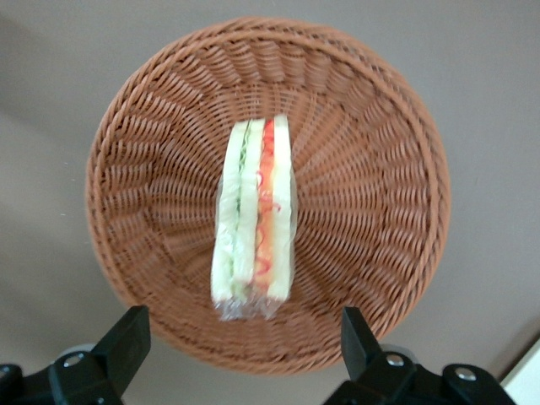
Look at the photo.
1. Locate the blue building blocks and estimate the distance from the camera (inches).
not in the image
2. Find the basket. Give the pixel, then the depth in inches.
(x=354, y=194), 11.5 in
